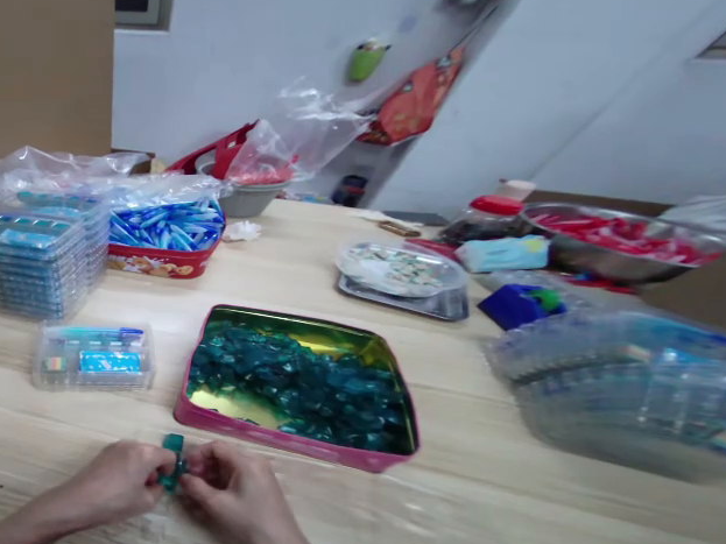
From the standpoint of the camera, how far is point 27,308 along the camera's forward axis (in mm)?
391

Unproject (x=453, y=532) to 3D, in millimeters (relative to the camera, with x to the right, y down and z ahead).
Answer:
(92, 330, 424)

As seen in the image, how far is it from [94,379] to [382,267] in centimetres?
70.1

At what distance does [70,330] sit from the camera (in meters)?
0.368

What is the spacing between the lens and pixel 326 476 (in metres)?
0.408

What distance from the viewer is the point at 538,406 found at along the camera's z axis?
2.179 ft

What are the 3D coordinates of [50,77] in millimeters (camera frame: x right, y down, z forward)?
(-548, -549, 643)

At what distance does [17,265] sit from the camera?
0.341 metres

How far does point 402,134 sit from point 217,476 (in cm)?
183.2

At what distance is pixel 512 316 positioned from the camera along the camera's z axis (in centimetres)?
89.9

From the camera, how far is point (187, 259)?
64.2cm

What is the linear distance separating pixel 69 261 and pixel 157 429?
0.307 meters

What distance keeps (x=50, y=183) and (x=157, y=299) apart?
16.13 inches

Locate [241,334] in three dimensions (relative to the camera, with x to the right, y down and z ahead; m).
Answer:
(-0.134, 0.107, 0.526)

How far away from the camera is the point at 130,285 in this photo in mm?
583

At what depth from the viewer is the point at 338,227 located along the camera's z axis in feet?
3.879
